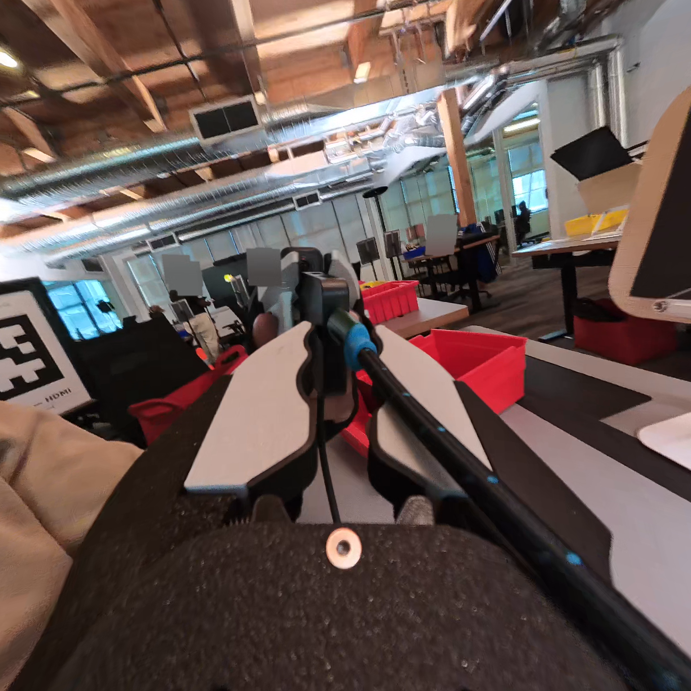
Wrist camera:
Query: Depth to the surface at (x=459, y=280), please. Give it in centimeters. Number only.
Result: 379.9
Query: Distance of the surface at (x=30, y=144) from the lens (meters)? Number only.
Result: 3.049
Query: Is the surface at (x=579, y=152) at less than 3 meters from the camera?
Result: yes
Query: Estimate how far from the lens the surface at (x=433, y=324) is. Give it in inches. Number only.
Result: 34.8
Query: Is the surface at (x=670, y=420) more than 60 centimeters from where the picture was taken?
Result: no
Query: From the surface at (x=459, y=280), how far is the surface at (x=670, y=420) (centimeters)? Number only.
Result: 374.0
